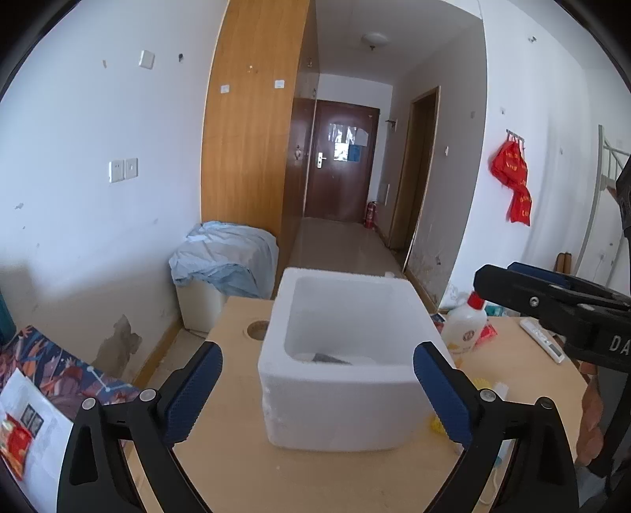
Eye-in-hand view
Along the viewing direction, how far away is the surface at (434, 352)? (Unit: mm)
95 mm

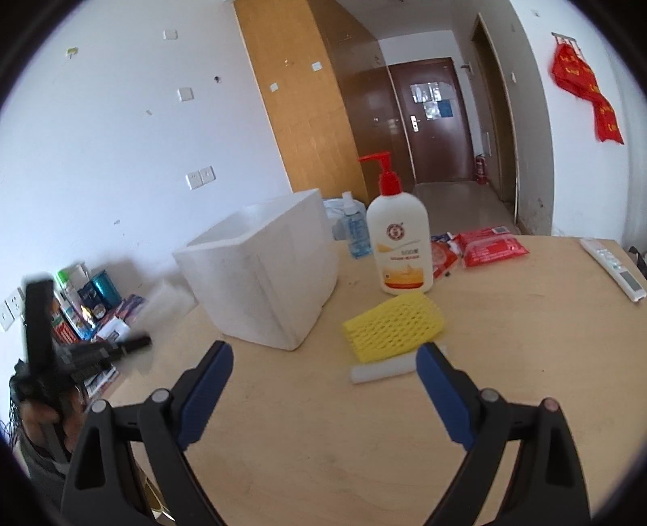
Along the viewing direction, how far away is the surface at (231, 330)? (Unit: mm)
355 mm

